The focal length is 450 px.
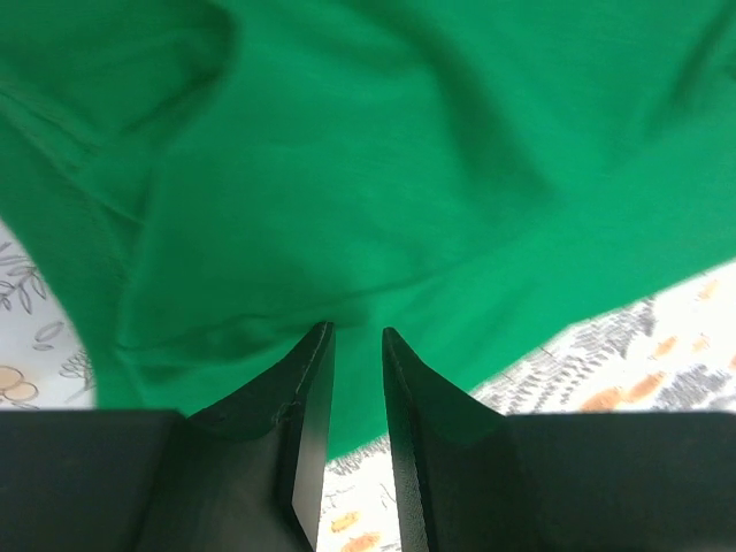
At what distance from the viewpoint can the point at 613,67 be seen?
5.58 inches

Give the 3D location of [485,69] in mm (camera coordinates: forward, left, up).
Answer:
(128, -36, 60)

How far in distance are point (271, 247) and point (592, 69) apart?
0.115 meters

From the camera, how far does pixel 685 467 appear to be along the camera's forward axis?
0.031 metres

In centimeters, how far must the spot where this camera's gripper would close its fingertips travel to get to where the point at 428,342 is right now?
4.8

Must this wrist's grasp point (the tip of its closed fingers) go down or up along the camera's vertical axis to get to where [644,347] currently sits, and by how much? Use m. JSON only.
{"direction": "down", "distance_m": 0.022}

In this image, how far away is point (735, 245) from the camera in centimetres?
21.8

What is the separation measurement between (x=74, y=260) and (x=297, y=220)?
0.062 metres

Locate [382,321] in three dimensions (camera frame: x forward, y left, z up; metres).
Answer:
(0.169, -0.009, -0.015)

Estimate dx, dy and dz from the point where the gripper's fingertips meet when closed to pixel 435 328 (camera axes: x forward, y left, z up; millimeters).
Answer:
(33, -32, -1)

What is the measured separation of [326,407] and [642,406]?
297mm

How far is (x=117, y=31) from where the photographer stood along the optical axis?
0.096 meters

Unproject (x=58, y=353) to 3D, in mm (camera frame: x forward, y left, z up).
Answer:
(135, 91, -22)

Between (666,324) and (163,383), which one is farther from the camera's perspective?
(666,324)

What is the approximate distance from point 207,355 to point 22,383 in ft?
0.180

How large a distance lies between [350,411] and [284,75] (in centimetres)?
13.5

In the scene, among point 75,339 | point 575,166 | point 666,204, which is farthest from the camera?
point 666,204

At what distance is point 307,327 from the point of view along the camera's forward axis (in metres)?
0.158

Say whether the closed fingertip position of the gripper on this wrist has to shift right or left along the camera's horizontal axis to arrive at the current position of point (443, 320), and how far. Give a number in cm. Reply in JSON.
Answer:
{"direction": "right", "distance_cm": 3.5}

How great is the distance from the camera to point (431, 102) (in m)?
0.133

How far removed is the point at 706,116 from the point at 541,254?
76 millimetres

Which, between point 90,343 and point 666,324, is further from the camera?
point 666,324

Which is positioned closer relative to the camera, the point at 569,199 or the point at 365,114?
the point at 365,114

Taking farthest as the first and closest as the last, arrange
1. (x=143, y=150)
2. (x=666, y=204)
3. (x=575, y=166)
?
(x=666, y=204) → (x=575, y=166) → (x=143, y=150)

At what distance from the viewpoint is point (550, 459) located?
0.031 m

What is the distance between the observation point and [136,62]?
101 mm

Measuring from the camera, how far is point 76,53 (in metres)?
0.096
